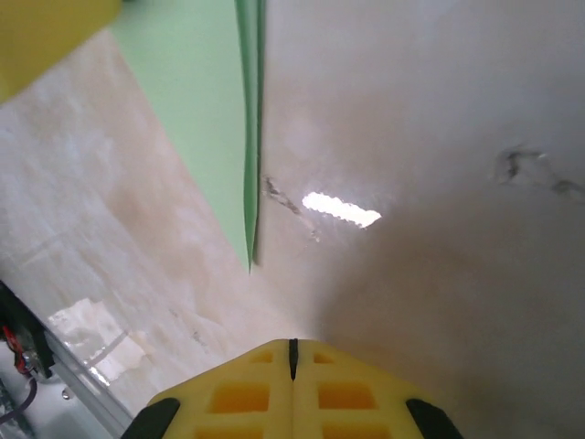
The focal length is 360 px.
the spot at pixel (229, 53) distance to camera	81 mm.
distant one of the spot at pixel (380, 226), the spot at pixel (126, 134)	The spot at pixel (126, 134).
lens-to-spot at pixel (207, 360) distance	143 mm.
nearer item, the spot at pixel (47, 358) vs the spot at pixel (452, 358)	The spot at pixel (452, 358).
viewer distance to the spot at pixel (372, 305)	83 mm.
